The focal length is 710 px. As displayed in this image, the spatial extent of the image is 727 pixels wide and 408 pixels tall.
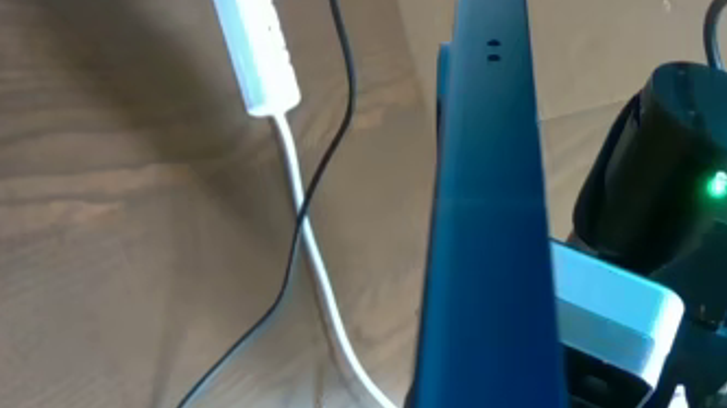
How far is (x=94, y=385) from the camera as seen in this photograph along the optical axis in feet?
1.395

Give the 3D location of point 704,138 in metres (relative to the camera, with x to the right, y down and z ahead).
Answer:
(0.109, -0.021, 0.215)

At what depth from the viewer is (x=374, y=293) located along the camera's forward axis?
0.769 metres

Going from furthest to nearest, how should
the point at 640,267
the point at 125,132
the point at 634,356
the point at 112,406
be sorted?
the point at 125,132 → the point at 112,406 → the point at 640,267 → the point at 634,356

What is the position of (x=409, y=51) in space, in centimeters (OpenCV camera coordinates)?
(6.9, -22.0, 102.7)

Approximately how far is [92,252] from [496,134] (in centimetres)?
39.5

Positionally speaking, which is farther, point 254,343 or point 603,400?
point 254,343

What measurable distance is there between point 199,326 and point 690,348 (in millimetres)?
403

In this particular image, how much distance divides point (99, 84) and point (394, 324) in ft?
1.399

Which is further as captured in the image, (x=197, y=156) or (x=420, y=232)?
(x=420, y=232)

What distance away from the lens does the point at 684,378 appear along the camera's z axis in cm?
16.2

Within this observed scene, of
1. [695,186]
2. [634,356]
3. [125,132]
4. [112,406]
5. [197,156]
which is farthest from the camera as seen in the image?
[197,156]

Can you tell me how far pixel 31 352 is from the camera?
396mm

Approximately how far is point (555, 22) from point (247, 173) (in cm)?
51.4

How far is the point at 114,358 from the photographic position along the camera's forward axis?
1.448 feet

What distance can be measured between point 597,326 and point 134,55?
0.434 meters

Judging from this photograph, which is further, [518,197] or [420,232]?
[420,232]

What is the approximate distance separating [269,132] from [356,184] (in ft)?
0.535

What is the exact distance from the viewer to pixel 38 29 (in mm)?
446

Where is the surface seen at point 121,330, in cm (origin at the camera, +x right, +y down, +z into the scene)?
(-14.3, 7.6, 45.1)

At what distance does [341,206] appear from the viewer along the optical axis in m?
0.743

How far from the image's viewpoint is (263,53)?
0.621m

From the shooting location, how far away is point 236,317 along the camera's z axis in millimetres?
551
